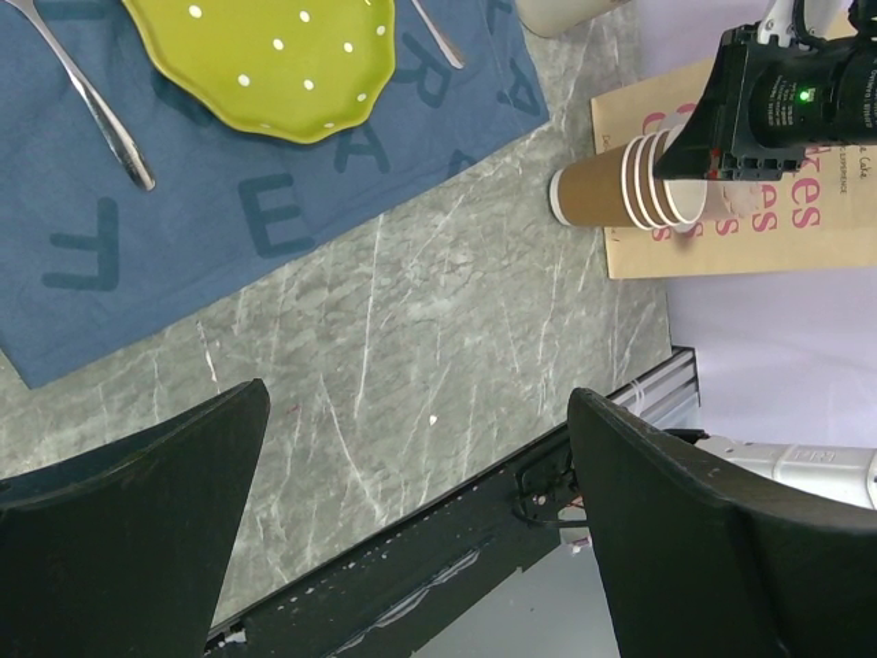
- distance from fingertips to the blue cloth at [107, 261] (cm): 26.2
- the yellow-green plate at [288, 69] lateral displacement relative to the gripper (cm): left: 10.3
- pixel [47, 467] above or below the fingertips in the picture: below
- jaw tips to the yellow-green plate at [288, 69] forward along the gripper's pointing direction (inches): 11.9
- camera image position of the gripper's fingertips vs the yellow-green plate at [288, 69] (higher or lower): lower
